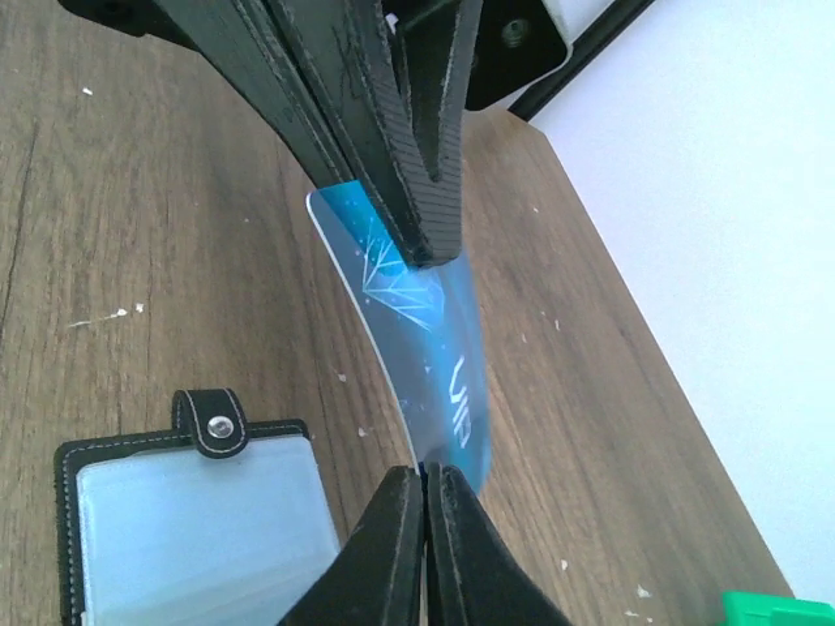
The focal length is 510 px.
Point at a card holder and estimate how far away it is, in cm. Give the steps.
Pixel: (196, 522)
Edge pixels: (58, 513), (326, 504)
Apparent size = sqrt((326 - 58)^2 + (513 - 504)^2) = 268 px
Actual size ≈ 10.2 cm
Depth = focal length * actual size / apparent size = 510 * 10.2 / 268 = 19.4 cm
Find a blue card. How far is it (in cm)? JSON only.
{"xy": [419, 313], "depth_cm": 9.8}
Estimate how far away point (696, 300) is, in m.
0.63
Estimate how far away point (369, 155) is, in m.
0.09
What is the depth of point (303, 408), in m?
0.26
